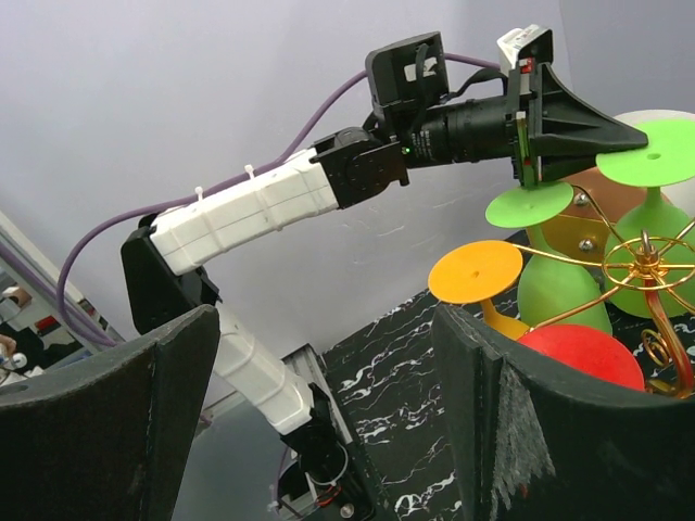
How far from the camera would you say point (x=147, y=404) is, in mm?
~92 mm.
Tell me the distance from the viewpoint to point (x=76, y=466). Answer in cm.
~6.7 cm.
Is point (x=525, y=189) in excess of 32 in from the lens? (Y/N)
N.
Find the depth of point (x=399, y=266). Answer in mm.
~908 mm.
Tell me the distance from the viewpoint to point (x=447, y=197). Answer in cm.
~87.9 cm.
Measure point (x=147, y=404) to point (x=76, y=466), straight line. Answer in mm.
~24 mm.
